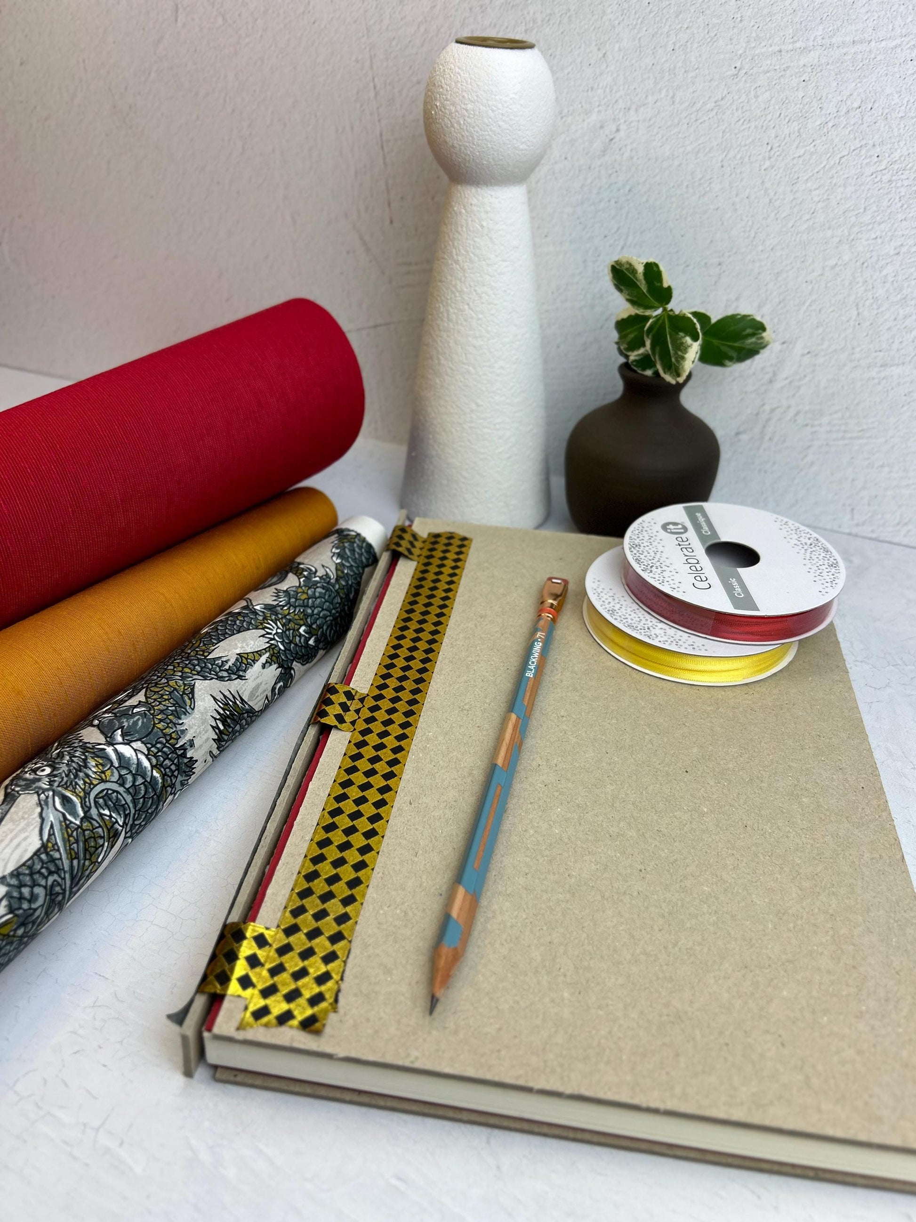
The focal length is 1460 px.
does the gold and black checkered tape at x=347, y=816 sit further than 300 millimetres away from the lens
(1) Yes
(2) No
1
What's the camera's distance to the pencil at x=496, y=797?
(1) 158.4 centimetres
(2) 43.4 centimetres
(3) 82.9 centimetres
2
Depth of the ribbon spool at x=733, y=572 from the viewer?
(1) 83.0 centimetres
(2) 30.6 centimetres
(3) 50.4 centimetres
3
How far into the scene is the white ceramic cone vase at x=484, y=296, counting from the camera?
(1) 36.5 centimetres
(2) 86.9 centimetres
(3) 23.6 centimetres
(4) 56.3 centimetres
4
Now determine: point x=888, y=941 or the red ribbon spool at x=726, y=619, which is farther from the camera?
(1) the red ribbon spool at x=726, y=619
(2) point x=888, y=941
1
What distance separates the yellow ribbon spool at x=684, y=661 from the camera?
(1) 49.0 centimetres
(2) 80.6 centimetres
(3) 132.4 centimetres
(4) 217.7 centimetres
1
